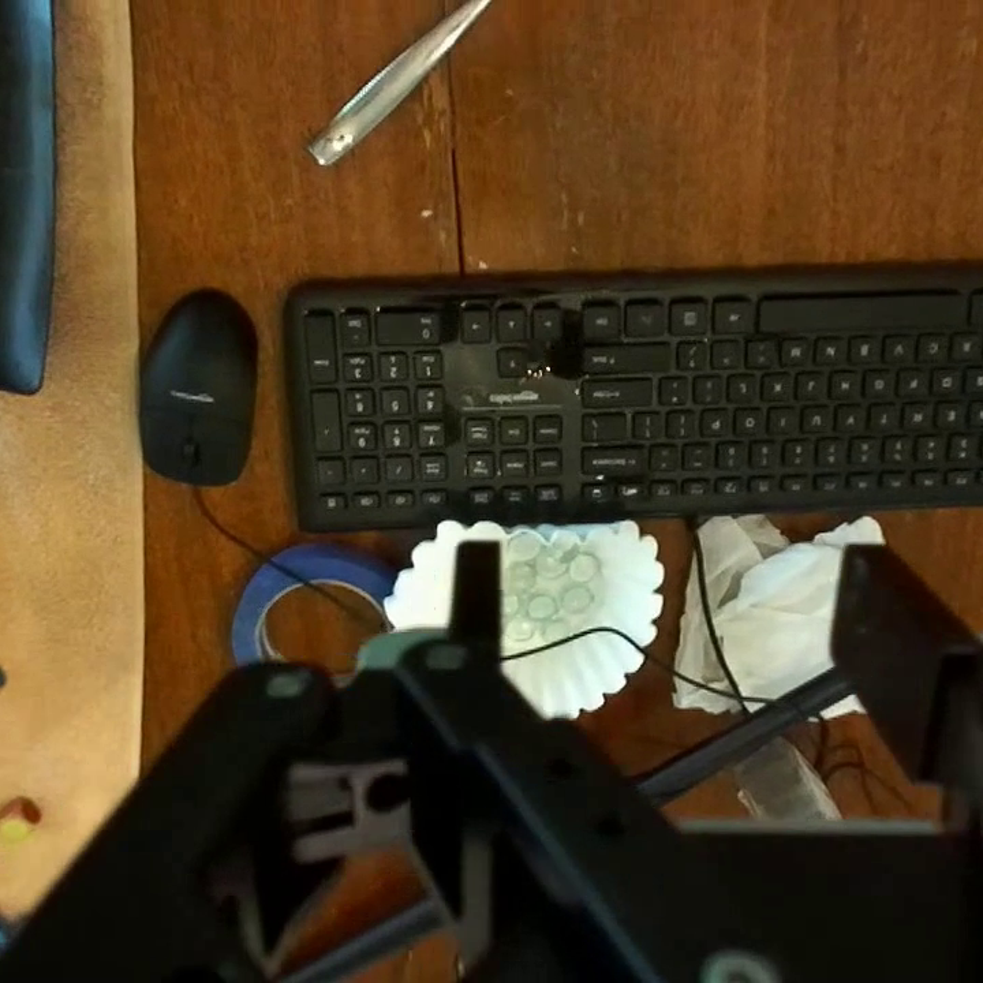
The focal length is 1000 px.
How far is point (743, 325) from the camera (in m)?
0.54
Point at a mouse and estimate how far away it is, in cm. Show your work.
Location: (200, 391)
Endpoints: (198, 291), (198, 486)
Apparent span = 486 - 291 = 195 px
Real span ~ 10.6 cm
Depth = focal length * real span / apparent span = 1000 * 10.6 / 195 = 54.4 cm
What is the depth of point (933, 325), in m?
0.54
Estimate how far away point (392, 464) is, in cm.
55.5
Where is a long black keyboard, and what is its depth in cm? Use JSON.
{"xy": [696, 391], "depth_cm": 54.9}
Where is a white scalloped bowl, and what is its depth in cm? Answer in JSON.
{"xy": [585, 651], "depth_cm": 57.3}
